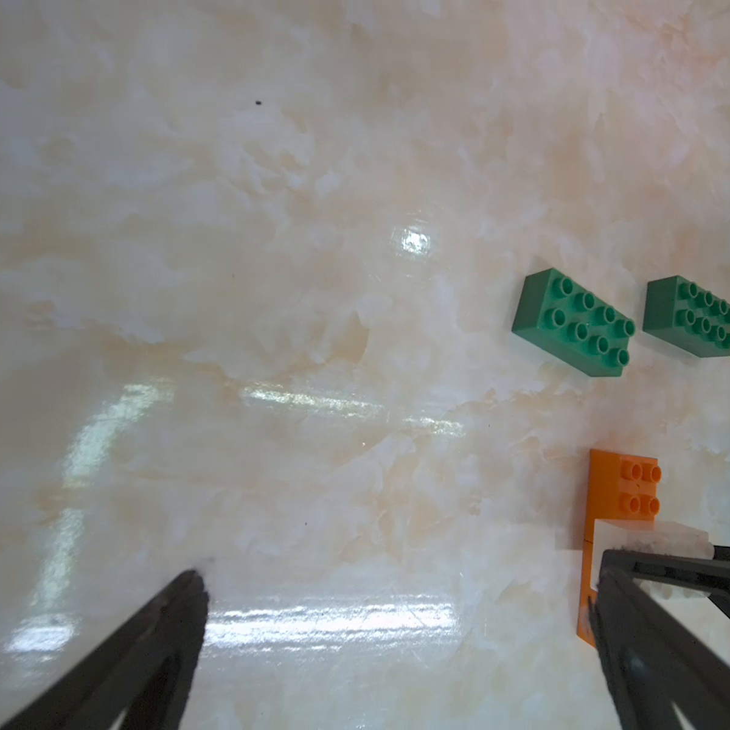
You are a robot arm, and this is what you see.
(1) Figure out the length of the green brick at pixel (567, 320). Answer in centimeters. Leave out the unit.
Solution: 6.6
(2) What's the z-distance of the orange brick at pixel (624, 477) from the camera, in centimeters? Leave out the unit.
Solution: 22.2
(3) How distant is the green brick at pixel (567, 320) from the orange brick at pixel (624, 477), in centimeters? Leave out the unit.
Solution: 9.0
